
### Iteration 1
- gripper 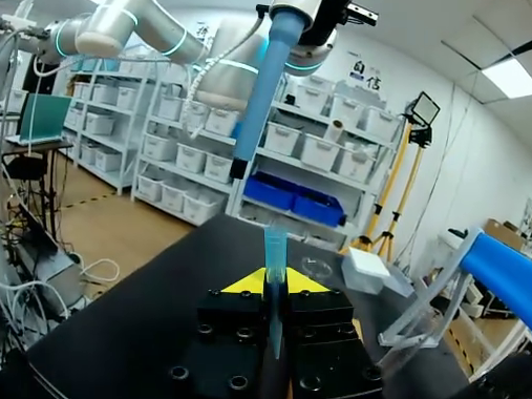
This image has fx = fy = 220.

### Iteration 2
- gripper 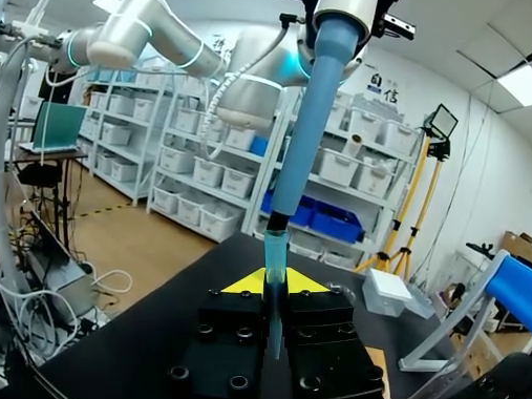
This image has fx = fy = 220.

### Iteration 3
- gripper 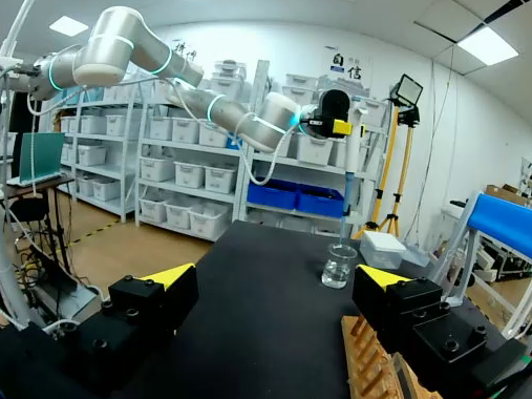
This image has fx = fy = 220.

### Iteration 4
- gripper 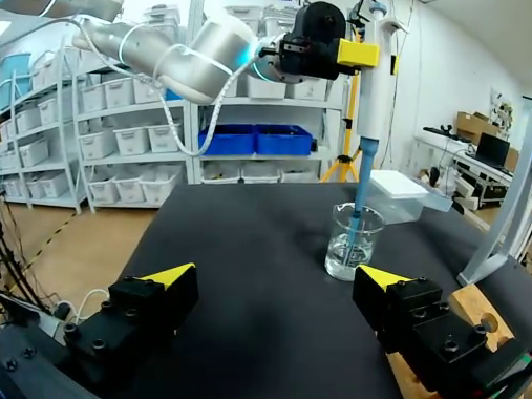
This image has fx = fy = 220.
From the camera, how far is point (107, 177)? around 1.83 m
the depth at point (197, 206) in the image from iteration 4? around 0.43 m
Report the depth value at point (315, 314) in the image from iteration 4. around 0.21 m
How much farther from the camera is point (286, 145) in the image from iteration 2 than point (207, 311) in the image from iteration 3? 1.53 m
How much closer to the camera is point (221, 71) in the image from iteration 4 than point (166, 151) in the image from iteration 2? 1.73 m
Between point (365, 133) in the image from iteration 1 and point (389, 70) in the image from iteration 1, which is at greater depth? point (389, 70) in the image from iteration 1
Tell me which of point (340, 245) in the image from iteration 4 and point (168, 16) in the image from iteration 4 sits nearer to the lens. point (340, 245) in the image from iteration 4
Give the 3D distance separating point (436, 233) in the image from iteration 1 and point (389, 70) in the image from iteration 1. around 2.05 m
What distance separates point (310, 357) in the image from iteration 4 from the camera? around 0.17 m
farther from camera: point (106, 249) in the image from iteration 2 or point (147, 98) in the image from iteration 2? point (147, 98) in the image from iteration 2
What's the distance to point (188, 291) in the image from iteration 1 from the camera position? around 0.35 m
